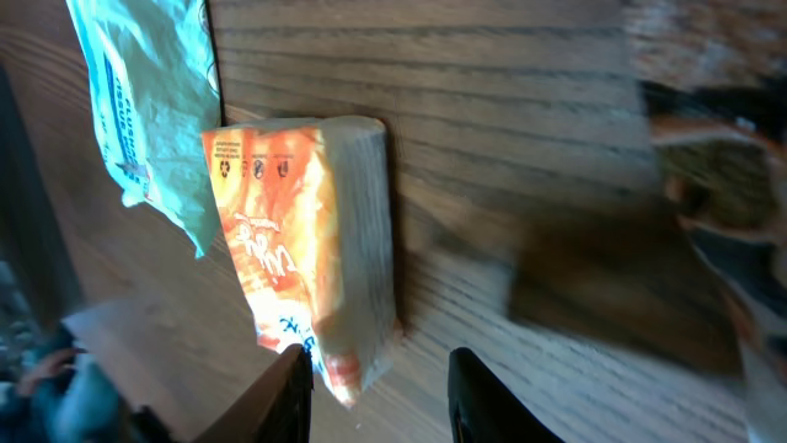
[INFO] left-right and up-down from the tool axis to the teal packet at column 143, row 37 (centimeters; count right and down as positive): [-8, -7]
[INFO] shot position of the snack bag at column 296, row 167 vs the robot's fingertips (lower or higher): higher
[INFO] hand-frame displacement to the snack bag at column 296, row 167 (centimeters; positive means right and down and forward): [-2, -4, 1]
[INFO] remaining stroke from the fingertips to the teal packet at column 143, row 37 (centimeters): 6
